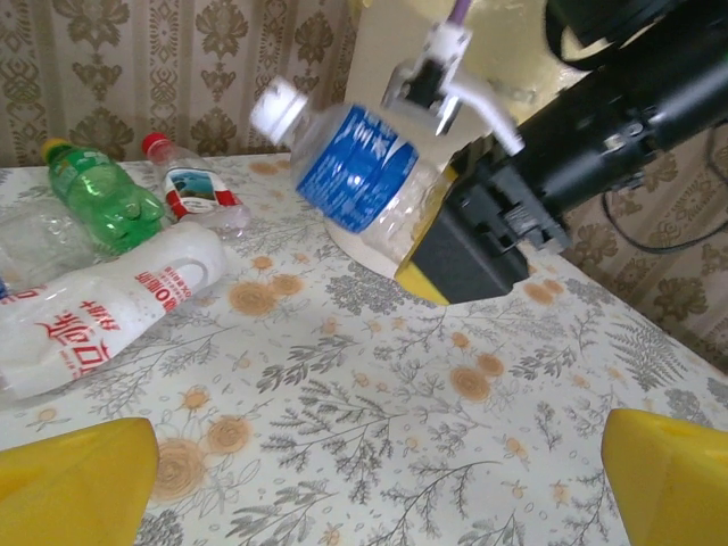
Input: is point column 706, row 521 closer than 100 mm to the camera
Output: Yep.
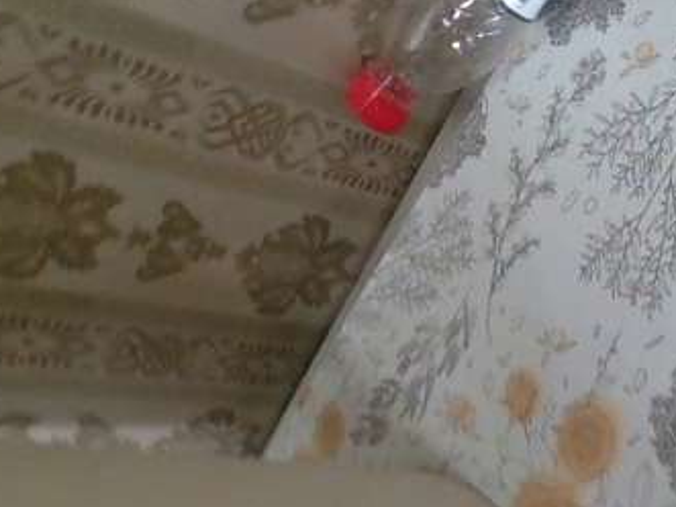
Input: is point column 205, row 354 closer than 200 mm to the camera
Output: Nope.
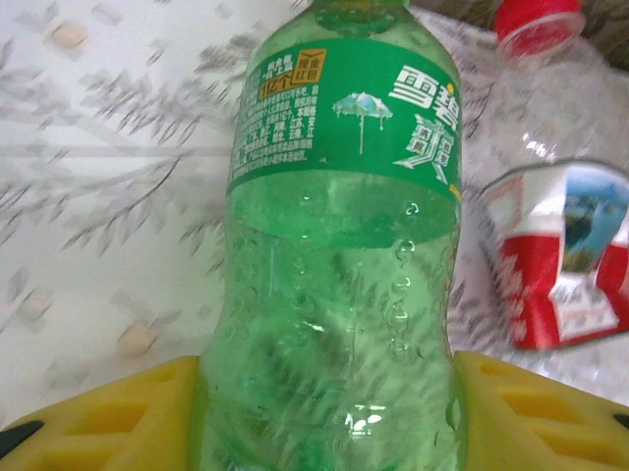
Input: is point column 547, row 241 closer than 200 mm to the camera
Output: Yep.
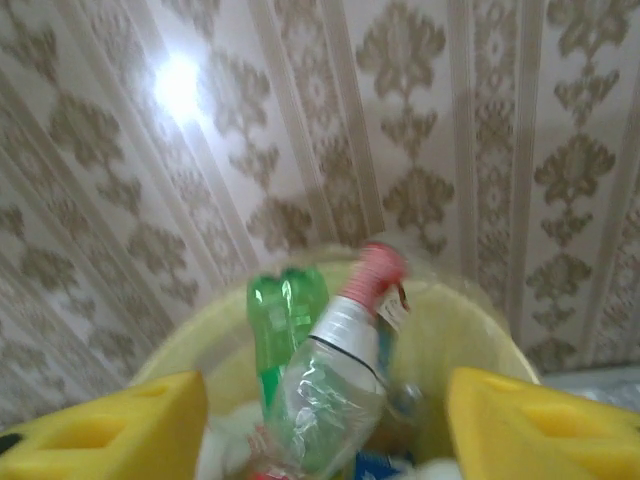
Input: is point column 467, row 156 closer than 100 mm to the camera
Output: Nope.
